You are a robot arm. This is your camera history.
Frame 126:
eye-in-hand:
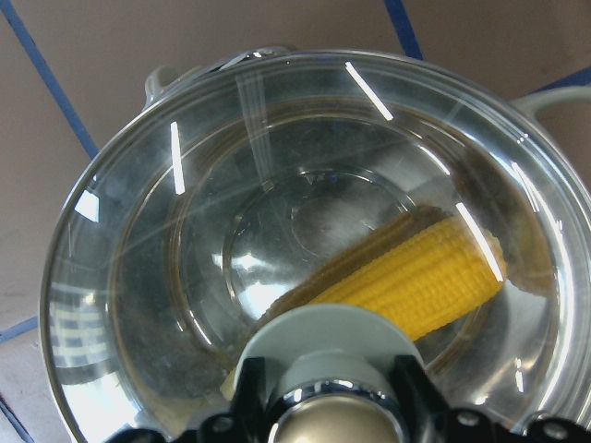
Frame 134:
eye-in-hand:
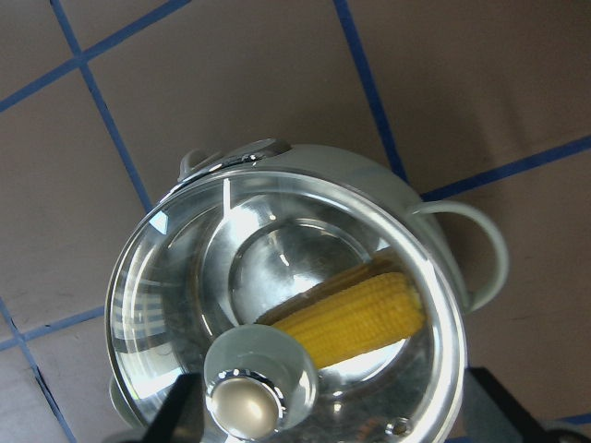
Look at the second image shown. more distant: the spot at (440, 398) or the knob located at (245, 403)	spot at (440, 398)
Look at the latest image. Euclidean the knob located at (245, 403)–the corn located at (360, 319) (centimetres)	11.3
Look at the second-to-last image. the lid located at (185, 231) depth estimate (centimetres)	24.8
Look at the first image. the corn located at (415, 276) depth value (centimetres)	22.3
